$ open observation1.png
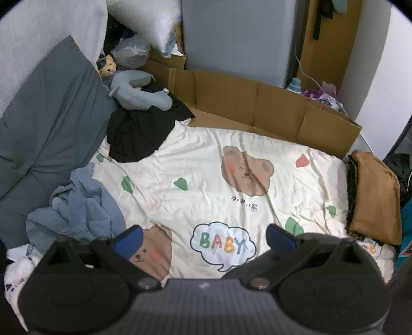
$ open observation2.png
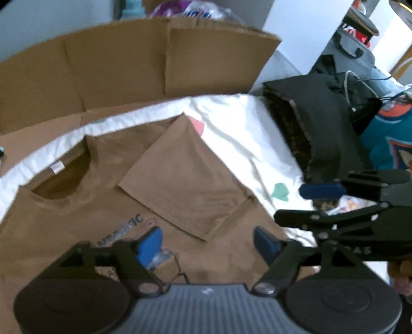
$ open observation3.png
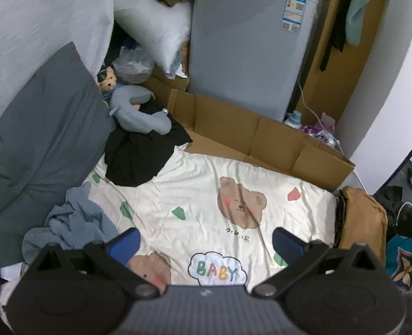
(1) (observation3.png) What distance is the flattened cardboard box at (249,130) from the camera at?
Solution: ~31.6 inches
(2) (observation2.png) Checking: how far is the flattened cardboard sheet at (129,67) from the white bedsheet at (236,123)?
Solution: ~10.3 inches
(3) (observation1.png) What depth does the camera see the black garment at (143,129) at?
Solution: ~24.6 inches
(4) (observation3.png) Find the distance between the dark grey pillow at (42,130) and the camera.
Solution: ~18.0 inches
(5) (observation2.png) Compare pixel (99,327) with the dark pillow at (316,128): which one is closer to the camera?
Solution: pixel (99,327)
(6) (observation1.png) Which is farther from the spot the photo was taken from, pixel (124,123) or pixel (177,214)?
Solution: pixel (124,123)
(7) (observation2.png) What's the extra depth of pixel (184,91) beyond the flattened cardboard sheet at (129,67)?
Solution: ~3.8 inches
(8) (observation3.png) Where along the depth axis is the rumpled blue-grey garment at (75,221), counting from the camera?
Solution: ~18.5 inches
